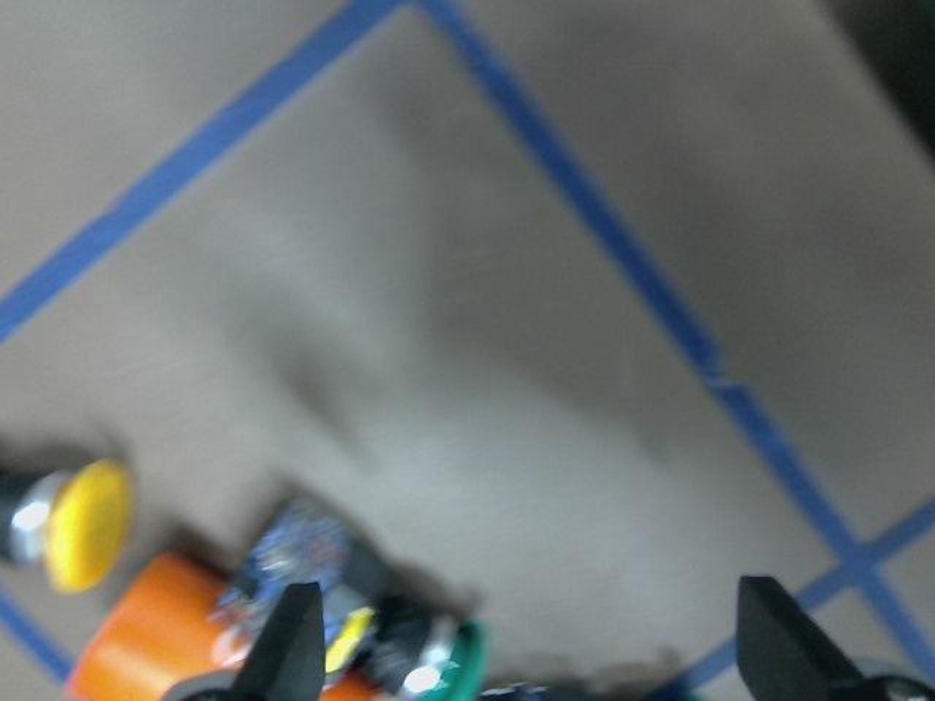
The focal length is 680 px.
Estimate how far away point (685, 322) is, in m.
0.218
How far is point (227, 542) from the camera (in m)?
0.227
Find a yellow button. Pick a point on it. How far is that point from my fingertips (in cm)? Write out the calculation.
Where the fingertips would meet: pixel (524, 596), depth ≈ 16.0 cm
Yellow button: pixel (92, 510), depth ≈ 20.2 cm
Forward = object depth - fingertip depth = 20.2 - 16.0 = 4.2 cm
Right of the fingertips ≈ -12.5 cm
Down from the fingertips ≈ -1.1 cm
Total distance = √(forward² + right² + down²) = √(4.2² + (-12.5)² + (-1.1)²) = 13.2 cm
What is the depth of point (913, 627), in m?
0.238
